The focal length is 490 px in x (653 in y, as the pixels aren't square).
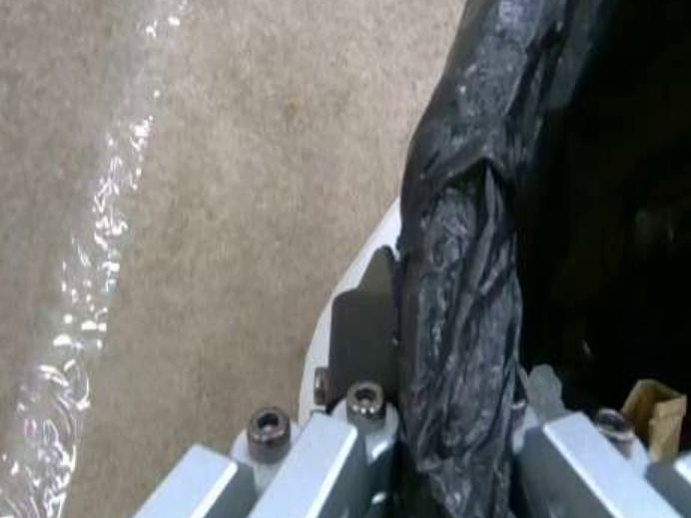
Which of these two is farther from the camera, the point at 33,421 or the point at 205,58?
the point at 205,58

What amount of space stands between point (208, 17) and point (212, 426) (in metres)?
0.30

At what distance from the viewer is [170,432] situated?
0.36 meters

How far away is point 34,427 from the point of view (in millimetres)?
344

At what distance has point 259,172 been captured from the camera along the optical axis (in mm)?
446

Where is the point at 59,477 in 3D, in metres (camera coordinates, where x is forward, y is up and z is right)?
(0.337, -0.114, -0.197)

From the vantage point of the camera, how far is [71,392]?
35.6cm

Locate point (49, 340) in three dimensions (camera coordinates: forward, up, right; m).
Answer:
(0.365, -0.046, -0.219)

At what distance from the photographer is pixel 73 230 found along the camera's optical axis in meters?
0.40

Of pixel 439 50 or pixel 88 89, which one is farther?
pixel 439 50

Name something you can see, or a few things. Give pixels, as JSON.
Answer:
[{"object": "brown cardboard scrap", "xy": [655, 413]}]

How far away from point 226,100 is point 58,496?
281mm

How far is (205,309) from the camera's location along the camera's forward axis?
39.5cm

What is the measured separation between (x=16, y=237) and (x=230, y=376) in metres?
0.18

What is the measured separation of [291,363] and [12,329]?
205mm

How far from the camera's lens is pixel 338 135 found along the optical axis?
47.6 cm

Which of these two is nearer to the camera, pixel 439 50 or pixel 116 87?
pixel 116 87

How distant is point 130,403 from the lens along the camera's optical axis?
362 mm
